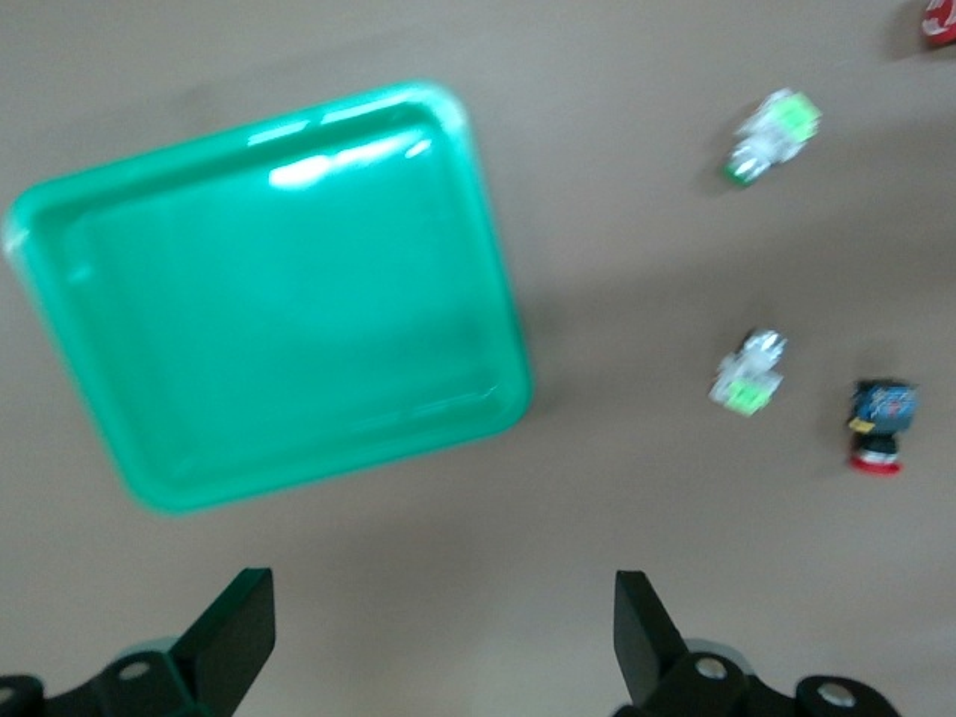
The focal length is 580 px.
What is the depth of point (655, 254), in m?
0.455
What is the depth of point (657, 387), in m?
0.490
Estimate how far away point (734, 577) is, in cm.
54.7
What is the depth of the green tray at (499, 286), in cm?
43.3
